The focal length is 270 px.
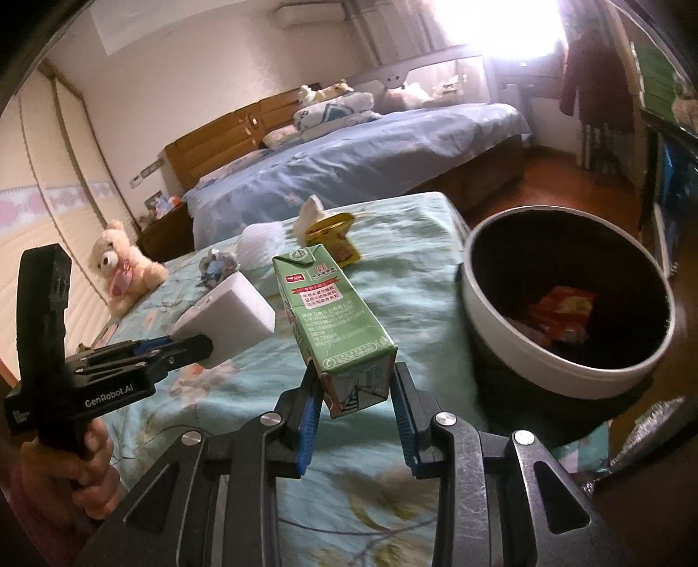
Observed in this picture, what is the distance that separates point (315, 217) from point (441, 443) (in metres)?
0.305

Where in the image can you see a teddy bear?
[122,271]

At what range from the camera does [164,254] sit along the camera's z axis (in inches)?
74.76

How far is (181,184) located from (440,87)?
2.365 metres

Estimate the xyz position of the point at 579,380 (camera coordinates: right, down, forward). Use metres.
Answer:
(0.127, 0.045, 0.106)

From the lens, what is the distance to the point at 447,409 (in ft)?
0.500

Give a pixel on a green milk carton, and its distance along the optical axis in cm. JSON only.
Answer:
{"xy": [336, 323], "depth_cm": 11.5}

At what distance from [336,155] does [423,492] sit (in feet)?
2.609

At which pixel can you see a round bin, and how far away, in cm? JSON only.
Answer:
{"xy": [567, 301], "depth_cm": 23.6}

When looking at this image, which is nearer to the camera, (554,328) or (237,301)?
(237,301)

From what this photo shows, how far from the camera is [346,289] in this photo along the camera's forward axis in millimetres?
130

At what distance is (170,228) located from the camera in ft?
6.110

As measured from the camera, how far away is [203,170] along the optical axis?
2013mm

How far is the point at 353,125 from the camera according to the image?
62.06 inches

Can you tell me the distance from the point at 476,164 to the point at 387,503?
1.304 metres

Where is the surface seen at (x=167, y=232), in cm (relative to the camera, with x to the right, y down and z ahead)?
(-160.2, -57.5, 185.4)

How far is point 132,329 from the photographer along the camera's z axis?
401 millimetres

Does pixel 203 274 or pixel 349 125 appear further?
pixel 349 125

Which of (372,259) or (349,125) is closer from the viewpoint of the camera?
(372,259)

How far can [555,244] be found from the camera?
0.230 metres
